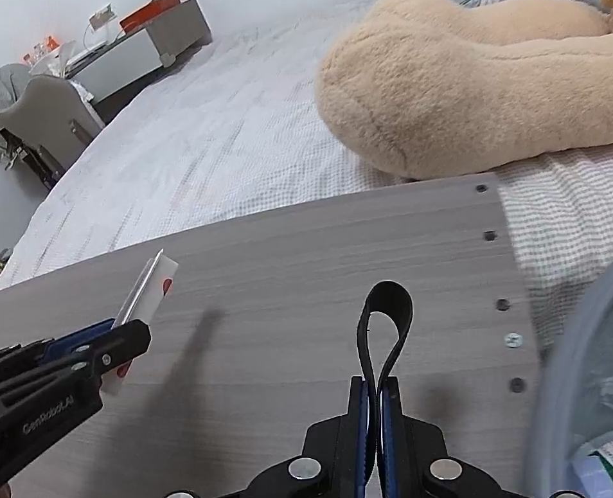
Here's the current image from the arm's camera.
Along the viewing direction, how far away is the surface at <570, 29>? Approximately 474 mm
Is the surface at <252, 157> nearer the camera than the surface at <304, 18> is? Yes
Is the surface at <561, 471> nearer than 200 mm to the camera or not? Yes
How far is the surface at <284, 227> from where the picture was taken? Approximately 297 mm
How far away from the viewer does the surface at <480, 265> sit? Approximately 207 mm
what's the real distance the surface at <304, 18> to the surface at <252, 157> Approximately 1068 mm
